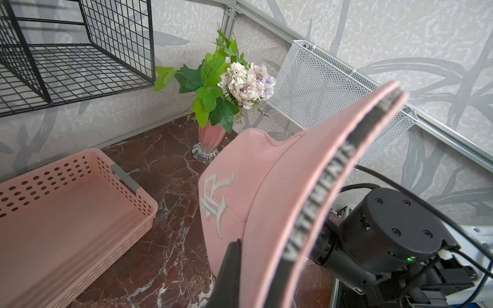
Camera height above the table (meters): 0.45
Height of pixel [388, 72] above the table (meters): 0.42
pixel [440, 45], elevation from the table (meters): 0.50
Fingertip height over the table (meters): 0.35
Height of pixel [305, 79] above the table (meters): 0.29
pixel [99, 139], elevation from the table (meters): 0.00
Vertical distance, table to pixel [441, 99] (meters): 0.42
